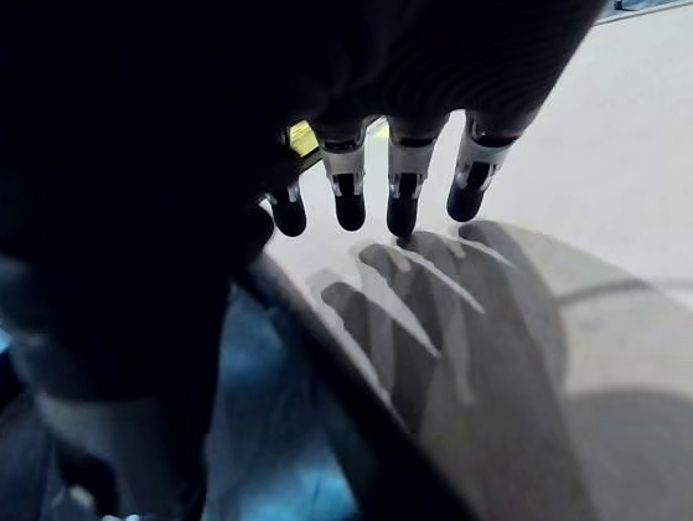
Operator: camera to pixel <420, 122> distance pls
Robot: 10.4 cm
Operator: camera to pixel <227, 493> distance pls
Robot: 11.8 cm
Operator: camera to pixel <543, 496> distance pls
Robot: 7.1 cm
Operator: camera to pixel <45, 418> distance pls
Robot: 8.2 cm
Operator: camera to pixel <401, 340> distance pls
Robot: 13.1 cm
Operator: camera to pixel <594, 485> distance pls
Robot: 6.9 cm
